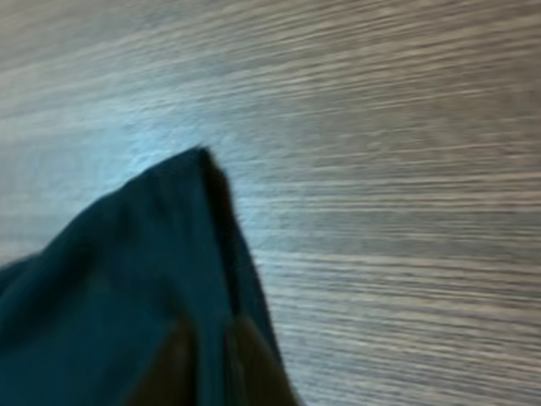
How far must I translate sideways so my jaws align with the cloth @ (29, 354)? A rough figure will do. Just about 9 cm left.
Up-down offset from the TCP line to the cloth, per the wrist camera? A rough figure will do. Go 11 cm down.
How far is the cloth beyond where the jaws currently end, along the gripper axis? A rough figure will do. I'd say 10 cm.
